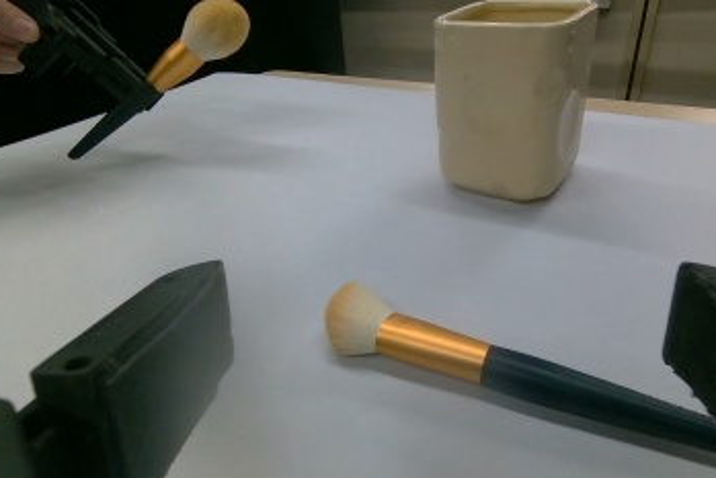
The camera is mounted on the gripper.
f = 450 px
Moving the dark handle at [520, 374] the greatest distance sideways to touch a side border, which border, left or right, would it touch? -> left
To spot the cup near the beginning of an edge-to-edge sweep of the photo, should the sweep begin at the left or right edge? -> right
